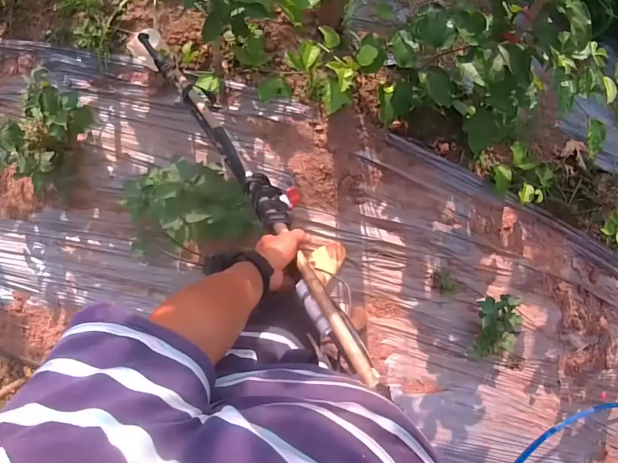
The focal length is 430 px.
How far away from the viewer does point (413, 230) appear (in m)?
1.303

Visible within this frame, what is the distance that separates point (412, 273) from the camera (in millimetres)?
1324

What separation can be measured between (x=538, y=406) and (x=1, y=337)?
73.70 inches

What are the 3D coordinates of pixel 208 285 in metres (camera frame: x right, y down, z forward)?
(-0.101, 0.055, 0.423)

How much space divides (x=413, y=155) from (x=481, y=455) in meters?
1.005

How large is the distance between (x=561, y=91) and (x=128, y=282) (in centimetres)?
127.5

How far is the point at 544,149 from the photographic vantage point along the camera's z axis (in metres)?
1.359

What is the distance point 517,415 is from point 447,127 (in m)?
0.994

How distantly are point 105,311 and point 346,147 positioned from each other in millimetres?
1051

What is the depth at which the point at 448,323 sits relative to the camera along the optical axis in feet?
4.246

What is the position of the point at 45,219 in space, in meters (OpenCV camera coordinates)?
(-0.853, -0.047, 1.206)

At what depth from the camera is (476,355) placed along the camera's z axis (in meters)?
1.239

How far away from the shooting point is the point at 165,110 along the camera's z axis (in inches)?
49.25

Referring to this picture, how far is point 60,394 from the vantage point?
19.0 centimetres

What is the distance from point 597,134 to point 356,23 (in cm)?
82.1

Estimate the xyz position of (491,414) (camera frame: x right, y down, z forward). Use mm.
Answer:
(631, 590, 1244)

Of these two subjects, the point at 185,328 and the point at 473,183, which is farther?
the point at 473,183

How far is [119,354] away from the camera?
0.260 meters

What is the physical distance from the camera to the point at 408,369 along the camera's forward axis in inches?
49.98
